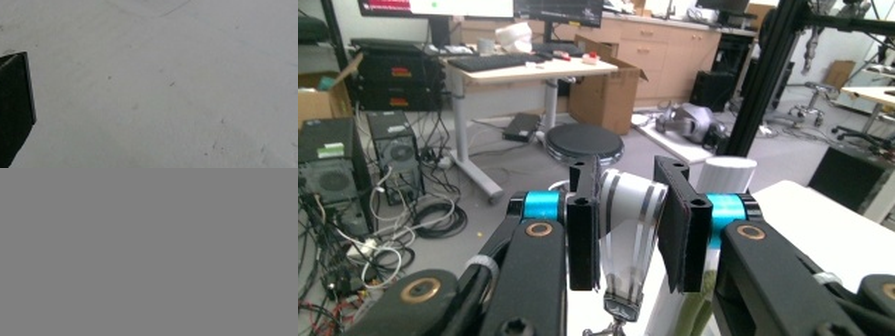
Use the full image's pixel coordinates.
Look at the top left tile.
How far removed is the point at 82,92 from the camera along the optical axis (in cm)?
21.4

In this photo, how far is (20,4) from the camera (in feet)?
0.919

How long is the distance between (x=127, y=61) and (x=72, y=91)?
0.047 m

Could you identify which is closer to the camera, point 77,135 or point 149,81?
point 77,135

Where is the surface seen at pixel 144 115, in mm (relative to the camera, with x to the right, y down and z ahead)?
(-3, 20, 203)

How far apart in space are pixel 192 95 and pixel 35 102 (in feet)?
0.342

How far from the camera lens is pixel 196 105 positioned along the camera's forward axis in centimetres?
21.0

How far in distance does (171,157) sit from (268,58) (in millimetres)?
115

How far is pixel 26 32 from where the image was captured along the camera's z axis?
0.255 metres

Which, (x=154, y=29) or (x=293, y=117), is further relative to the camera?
(x=154, y=29)

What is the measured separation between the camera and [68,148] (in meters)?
0.186

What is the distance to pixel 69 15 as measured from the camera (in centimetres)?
27.1

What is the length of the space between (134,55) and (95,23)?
5.2 cm

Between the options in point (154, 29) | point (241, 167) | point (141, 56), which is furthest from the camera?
point (154, 29)

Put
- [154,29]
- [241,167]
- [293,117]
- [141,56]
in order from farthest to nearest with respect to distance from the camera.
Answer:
[154,29], [141,56], [293,117], [241,167]

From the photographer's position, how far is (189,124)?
20.0cm

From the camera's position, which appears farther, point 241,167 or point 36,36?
point 36,36

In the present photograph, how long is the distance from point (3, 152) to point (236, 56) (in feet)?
0.649

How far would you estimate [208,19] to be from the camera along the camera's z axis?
27.2 centimetres

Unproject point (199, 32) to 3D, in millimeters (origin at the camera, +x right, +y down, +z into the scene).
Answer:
(42, -44, 260)

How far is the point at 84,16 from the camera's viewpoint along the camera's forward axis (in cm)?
27.0

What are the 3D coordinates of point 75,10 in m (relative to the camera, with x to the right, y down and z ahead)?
(-0.066, -0.066, 0.275)

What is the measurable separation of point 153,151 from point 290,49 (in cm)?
14.3
